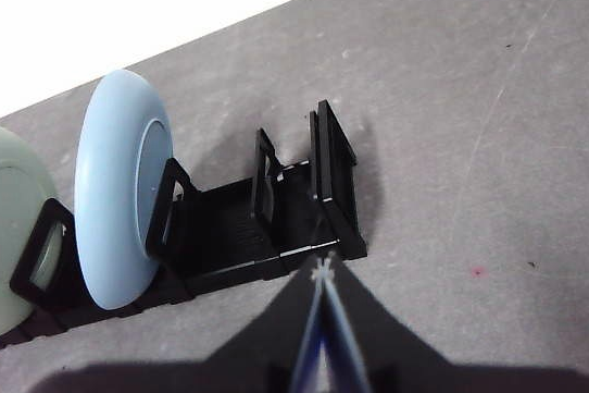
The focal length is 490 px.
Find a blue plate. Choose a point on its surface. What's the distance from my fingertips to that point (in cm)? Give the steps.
Where the fingertips would meet: at (323, 268), depth ≈ 13.4 cm
Blue plate: at (125, 145), depth ≈ 34.7 cm
Ahead = object depth − fingertip depth = 34.7 − 13.4 = 21.3 cm
Right of the fingertips ≈ -14.0 cm
Down from the fingertips ≈ -4.6 cm
Total distance = √(ahead² + right² + down²) = √(21.3² + (-14.0)² + (-4.6)²) = 25.9 cm
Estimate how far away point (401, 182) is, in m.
0.44
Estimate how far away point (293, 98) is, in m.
0.59
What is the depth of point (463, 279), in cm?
35.8
